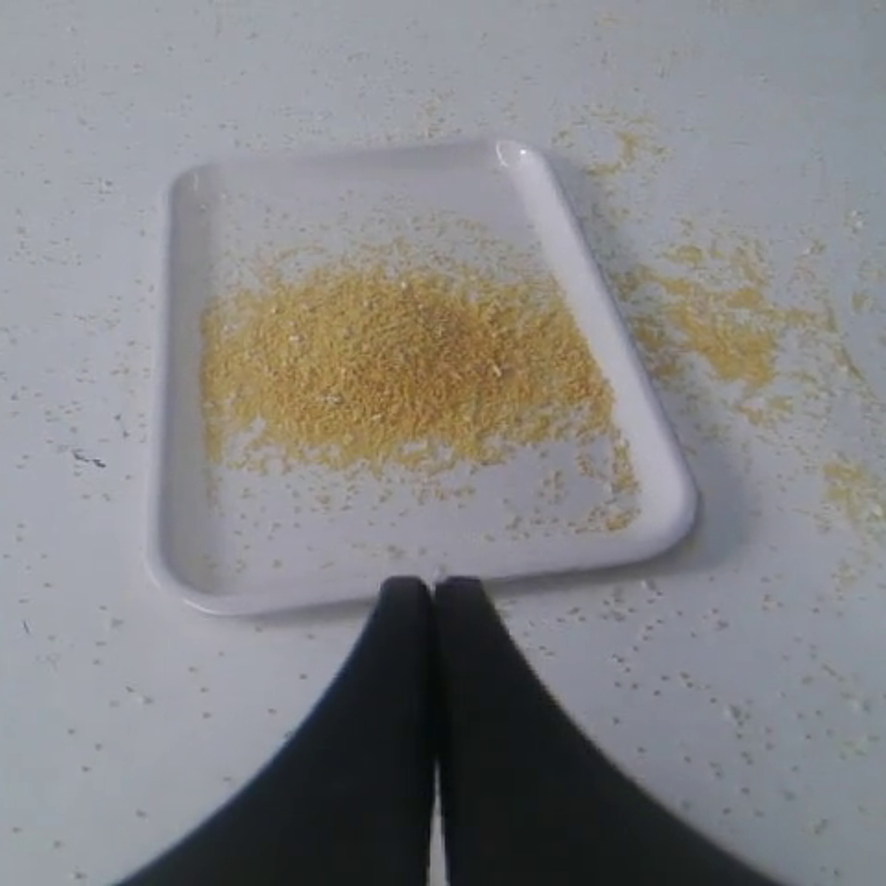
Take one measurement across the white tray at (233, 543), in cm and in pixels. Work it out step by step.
Physical size ≈ 19.1 cm
Opposite edges: (158, 397), (629, 336)
Size in the image = sqrt((629 - 158)^2 + (397 - 336)^2) = 475 px
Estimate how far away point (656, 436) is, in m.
0.343
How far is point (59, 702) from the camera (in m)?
0.278
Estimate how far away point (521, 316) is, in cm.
39.1
